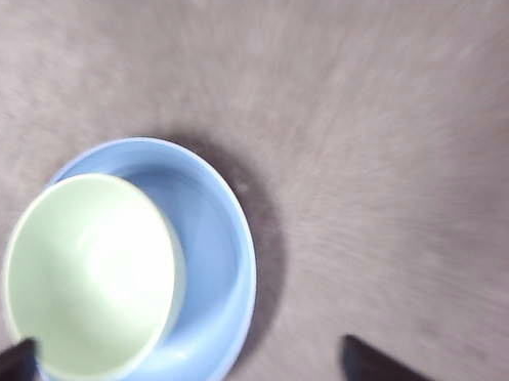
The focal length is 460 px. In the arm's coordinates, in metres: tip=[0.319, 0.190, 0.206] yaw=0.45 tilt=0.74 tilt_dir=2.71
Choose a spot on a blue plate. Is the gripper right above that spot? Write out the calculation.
Blue plate: at (192, 362)
Spot straight below the gripper: (339, 338)
Gap right in the picture ≈ -0.097 m
Gap up in the picture ≈ -0.019 m
Picture right, in the arm's axes = (cos(yaw), sin(yaw)) = (cos(0.45), sin(0.45)) = (0.900, 0.435)
Picture up, in the arm's axes = (-sin(yaw), cos(yaw)) = (-0.435, 0.900)
Move = gap right × picture right + gap up × picture up = -0.097 × (0.900, 0.435) + (-0.019) × (-0.435, 0.900) = (-0.079, -0.059) m
New position = tip + move = (0.319, 0.190) + (-0.079, -0.059) = (0.240, 0.131) m
Distance to move = √((-0.079)² + (-0.059)²) = 0.099 m
Lined up (within 0.02 m)? 0.099 ≥ 0.02, so no
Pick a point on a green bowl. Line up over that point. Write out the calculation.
Green bowl: at (93, 278)
Spot straight below the gripper: (339, 338)
Gap right in the picture ≈ -0.178 m
Gap up in the picture ≈ 0.041 m
Picture right, in the arm's axes = (cos(yaw), sin(yaw)) = (cos(0.45), sin(0.45)) = (0.900, 0.435)
Picture up, in the arm's axes = (-sin(yaw), cos(yaw)) = (-0.435, 0.900)
Move = gap right × picture right + gap up × picture up = -0.178 × (0.900, 0.435) + 0.041 × (-0.435, 0.900) = (-0.178, -0.041) m
New position = tip + move = (0.319, 0.190) + (-0.178, -0.041) = (0.141, 0.149) m
Distance to move = √((-0.178)² + (-0.041)²) = 0.183 m
Lined up before the move (within 0.02 m)? 0.183 ≥ 0.02, so no
